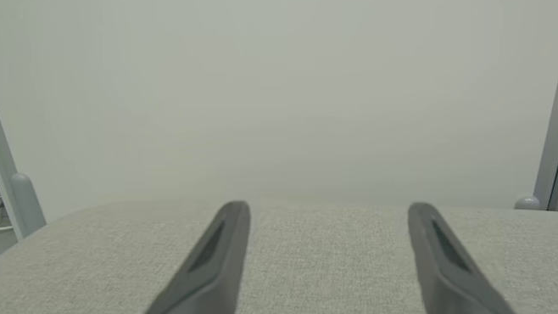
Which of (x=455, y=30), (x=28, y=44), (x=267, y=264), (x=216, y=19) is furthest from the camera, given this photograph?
(x=28, y=44)

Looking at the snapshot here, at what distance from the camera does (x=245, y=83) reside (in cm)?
72.4

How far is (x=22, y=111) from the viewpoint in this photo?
873mm

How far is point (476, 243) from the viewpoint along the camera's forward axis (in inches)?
13.15

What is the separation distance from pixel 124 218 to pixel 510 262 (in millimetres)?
378

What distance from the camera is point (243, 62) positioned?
2.333 feet

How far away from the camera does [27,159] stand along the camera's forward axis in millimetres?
921

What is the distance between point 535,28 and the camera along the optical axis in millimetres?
570

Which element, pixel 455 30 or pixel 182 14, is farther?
pixel 182 14

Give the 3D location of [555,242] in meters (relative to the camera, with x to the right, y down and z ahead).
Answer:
(0.237, 0.073, 0.322)

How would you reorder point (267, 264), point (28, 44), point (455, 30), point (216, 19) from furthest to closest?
1. point (28, 44)
2. point (216, 19)
3. point (455, 30)
4. point (267, 264)

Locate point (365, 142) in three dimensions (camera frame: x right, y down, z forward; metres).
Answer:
(0.150, -0.026, 0.703)

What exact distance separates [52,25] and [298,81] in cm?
43.9

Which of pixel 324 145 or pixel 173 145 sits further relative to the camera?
pixel 173 145

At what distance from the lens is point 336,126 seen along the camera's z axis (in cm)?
70.9

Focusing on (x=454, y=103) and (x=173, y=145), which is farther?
(x=173, y=145)

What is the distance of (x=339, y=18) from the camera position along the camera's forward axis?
64.3 cm

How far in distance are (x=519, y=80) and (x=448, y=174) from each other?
18.8cm

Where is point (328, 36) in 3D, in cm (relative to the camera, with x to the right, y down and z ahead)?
(8.0, -18.9, 65.7)

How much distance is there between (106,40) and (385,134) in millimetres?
502

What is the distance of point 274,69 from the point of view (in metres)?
0.70

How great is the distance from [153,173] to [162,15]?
295 mm

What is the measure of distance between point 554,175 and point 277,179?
1.600ft
